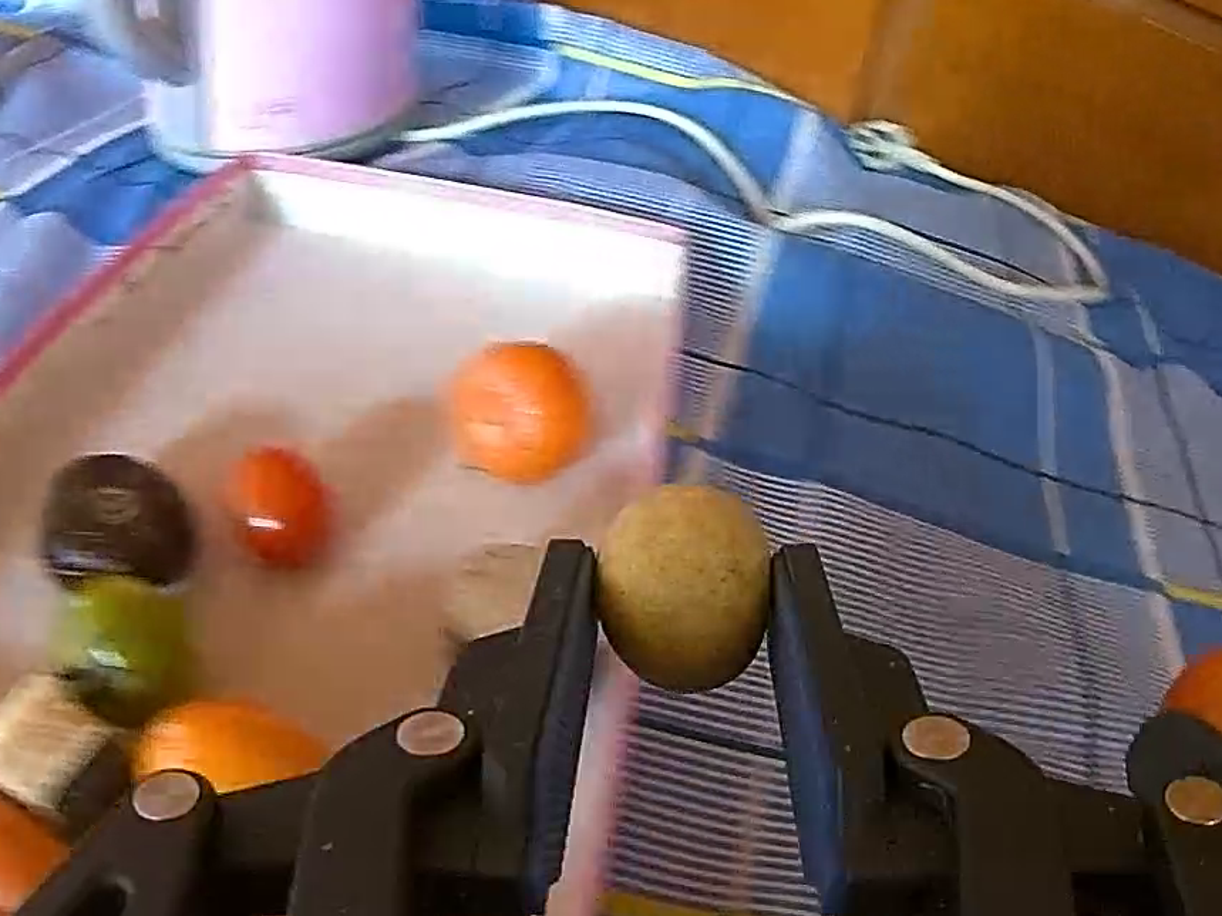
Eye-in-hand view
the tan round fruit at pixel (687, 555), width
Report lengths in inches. I'd estimate 0.9 inches.
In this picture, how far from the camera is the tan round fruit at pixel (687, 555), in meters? Somewhere near 0.110 meters.
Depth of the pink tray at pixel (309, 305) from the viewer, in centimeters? It's roughly 29.6 centimeters from the lens.
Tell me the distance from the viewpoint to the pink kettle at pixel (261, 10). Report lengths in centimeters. Approximately 33.0 centimeters.
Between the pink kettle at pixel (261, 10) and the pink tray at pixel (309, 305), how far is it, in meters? Looks like 0.142 meters.
